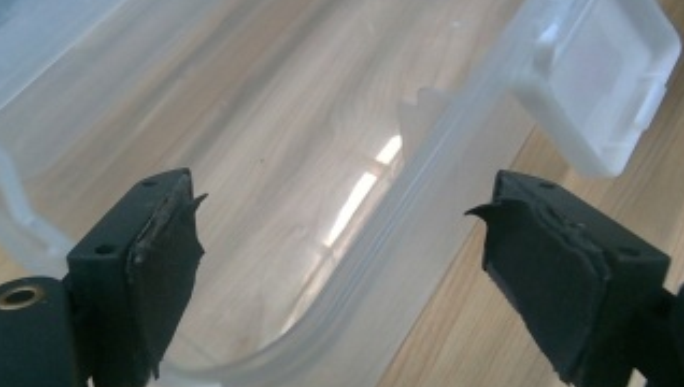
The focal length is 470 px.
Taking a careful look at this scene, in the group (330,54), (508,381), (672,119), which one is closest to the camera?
(508,381)

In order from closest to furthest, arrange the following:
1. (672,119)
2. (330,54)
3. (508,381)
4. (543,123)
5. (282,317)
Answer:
(543,123) → (508,381) → (282,317) → (672,119) → (330,54)

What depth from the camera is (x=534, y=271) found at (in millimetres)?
91

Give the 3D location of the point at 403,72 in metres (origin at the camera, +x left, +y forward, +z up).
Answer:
(-0.035, 0.275, 0.070)

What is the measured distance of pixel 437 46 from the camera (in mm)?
282

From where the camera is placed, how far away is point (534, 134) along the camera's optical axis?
0.23 m

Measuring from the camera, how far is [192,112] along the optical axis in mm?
289

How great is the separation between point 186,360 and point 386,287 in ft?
0.31

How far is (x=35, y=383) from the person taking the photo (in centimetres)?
5.3

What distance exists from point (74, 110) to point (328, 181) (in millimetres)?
201

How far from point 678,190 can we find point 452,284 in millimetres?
103

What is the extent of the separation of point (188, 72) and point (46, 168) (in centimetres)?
11.2

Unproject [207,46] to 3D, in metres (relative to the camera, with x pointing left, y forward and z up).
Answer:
(0.095, 0.325, 0.103)

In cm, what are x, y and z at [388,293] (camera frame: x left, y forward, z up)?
(-2.0, 20.2, -4.3)

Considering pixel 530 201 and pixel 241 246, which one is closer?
pixel 530 201

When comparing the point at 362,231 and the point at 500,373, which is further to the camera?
the point at 362,231

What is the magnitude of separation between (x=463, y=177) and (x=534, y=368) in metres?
0.09

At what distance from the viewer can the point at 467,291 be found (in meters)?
0.20

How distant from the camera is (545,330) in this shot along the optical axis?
0.09 m

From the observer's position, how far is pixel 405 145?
246 millimetres

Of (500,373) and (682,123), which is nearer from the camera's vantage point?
(500,373)

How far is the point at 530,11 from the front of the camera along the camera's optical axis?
0.455ft

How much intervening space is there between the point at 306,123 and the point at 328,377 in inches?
5.52
